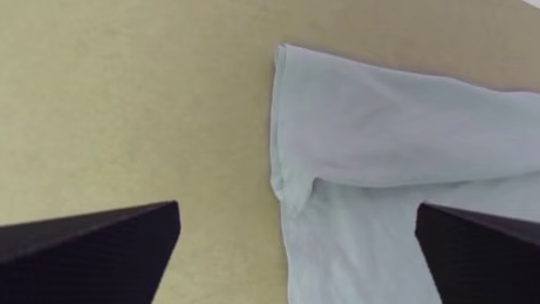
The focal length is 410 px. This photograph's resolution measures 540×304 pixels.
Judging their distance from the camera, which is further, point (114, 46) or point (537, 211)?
point (537, 211)

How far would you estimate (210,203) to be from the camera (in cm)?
26.9

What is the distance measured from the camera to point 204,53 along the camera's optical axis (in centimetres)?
30.8

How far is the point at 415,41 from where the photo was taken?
38.0cm

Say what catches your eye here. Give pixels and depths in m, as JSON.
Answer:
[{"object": "folded strip", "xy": [465, 133], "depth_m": 0.355}]

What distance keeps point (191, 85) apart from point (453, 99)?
0.249 metres

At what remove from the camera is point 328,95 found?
325 millimetres

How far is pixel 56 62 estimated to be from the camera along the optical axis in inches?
10.61

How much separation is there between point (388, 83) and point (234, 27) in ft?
0.473

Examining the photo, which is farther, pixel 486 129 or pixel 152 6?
pixel 486 129

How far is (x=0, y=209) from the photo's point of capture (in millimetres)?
225

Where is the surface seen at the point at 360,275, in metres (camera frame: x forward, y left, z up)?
(0.278, -0.063, -0.090)

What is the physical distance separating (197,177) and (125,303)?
0.195 metres

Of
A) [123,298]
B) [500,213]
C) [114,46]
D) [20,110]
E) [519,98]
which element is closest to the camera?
[123,298]

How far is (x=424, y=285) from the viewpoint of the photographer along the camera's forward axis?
0.944ft

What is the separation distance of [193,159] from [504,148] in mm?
301

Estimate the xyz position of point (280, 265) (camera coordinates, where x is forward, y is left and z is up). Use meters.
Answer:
(0.267, -0.006, -0.077)

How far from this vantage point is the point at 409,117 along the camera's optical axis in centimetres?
34.2
